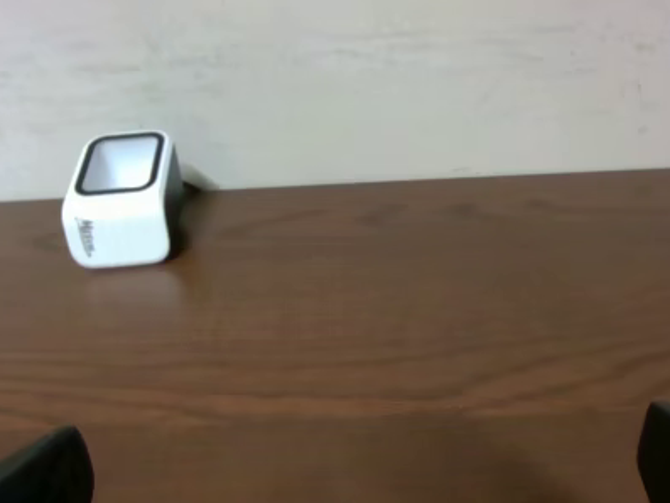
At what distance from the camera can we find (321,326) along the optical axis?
1.289 ft

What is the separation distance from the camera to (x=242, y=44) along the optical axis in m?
0.545

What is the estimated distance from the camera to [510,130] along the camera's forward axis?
57.2 cm

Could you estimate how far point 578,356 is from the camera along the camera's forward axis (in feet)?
1.124

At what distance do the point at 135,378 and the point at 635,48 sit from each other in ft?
1.756

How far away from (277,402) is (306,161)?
331 millimetres

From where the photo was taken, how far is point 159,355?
379 millimetres

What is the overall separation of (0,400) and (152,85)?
34.4 centimetres

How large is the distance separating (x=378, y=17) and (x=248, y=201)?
22.8 cm

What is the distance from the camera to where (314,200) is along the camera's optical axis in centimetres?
58.4

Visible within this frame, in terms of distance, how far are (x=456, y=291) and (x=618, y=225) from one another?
18.8 cm

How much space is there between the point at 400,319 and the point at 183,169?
33.9cm

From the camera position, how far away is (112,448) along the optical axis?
0.309 metres

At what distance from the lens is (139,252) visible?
18.82 inches

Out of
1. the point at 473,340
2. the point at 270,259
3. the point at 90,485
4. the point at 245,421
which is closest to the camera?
the point at 90,485

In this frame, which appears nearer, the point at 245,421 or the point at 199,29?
the point at 245,421

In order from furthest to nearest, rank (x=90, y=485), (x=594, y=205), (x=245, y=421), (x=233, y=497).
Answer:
(x=594, y=205) > (x=245, y=421) > (x=233, y=497) > (x=90, y=485)

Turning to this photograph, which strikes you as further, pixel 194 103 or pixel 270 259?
pixel 194 103

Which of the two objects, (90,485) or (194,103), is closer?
(90,485)

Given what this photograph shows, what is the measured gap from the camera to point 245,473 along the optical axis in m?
0.287

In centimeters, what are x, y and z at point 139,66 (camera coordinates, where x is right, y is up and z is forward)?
(-19.7, 18.6, 56.0)

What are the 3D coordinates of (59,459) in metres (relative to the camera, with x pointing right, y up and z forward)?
(-0.043, -0.033, 0.086)

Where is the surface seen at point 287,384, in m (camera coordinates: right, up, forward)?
(-0.029, -0.084, 0.344)
